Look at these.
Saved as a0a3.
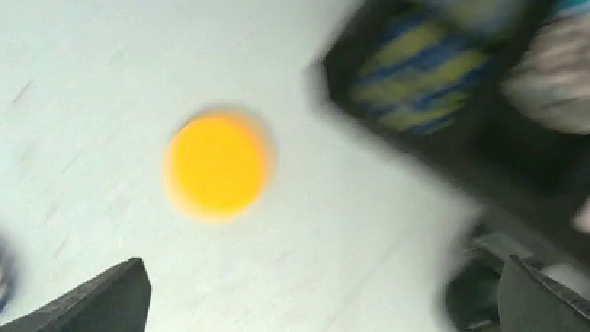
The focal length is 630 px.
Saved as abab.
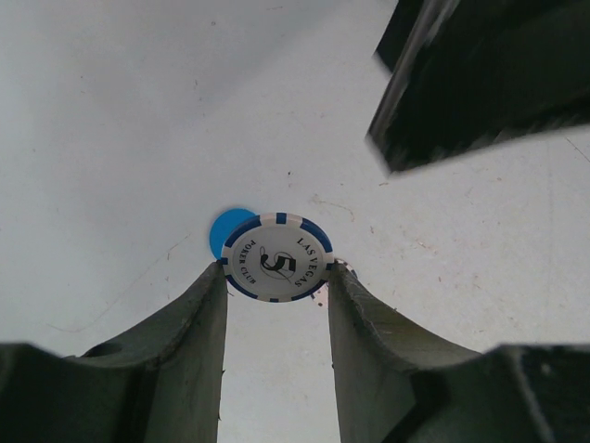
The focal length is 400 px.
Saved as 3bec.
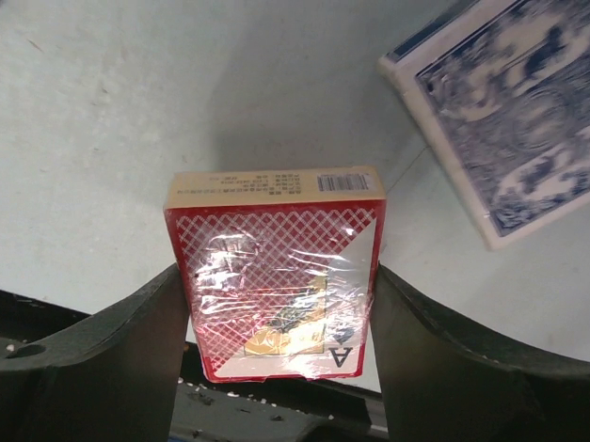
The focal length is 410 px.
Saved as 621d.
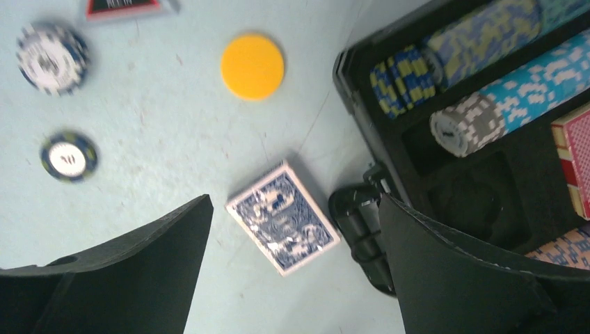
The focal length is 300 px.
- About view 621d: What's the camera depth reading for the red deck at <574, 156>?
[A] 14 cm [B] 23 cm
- [B] 23 cm
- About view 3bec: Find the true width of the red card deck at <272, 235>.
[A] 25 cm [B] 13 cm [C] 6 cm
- [C] 6 cm
